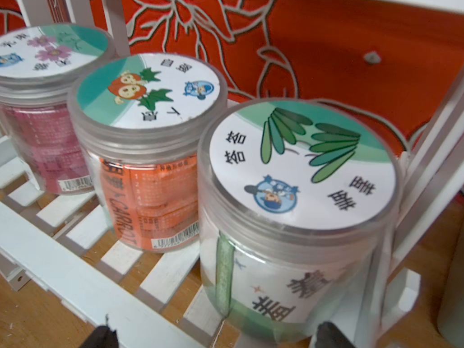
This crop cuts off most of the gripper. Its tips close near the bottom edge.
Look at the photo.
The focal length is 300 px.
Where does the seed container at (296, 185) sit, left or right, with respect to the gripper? right
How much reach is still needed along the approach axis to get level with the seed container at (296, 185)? about 3.8 cm
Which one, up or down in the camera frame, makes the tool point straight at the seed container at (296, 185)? up
